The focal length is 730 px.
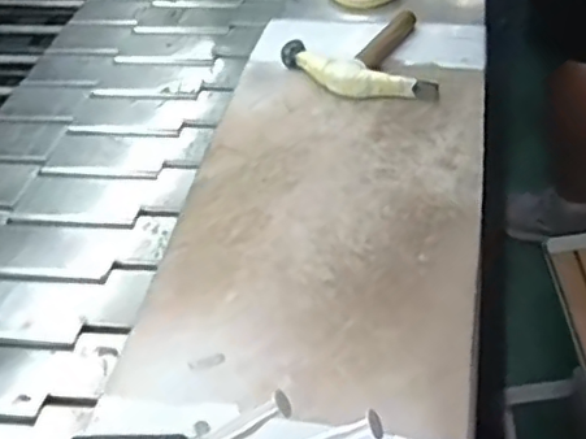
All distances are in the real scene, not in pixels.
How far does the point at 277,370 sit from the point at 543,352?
96.4cm

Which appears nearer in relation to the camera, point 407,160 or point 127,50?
point 407,160

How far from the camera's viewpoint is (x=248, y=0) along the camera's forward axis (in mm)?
992

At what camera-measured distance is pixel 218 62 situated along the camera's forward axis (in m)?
0.898

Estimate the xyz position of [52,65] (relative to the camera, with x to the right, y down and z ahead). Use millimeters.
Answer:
(-282, -188, 936)

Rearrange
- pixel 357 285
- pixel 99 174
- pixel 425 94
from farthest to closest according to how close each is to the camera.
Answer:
pixel 99 174
pixel 425 94
pixel 357 285

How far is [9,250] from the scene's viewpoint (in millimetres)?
745

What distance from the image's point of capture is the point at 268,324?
55.6 cm

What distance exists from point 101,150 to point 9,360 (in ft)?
0.804

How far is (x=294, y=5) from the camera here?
0.892 meters

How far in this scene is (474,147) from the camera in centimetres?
65.2

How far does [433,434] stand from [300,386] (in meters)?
0.096

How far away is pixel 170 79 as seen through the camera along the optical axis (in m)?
0.895

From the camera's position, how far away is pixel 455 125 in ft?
2.234

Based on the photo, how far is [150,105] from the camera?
0.859m

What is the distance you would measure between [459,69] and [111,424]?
0.451 meters

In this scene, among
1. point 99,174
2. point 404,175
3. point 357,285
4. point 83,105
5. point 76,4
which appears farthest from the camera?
point 76,4

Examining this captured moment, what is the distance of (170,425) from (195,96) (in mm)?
434

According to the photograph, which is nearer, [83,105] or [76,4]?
[83,105]

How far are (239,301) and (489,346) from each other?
0.878 metres

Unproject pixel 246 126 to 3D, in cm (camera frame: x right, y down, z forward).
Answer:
(-4.3, -9.0, 71.7)

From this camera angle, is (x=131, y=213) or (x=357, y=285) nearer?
(x=357, y=285)

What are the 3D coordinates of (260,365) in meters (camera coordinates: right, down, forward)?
(-0.019, 0.100, 0.534)
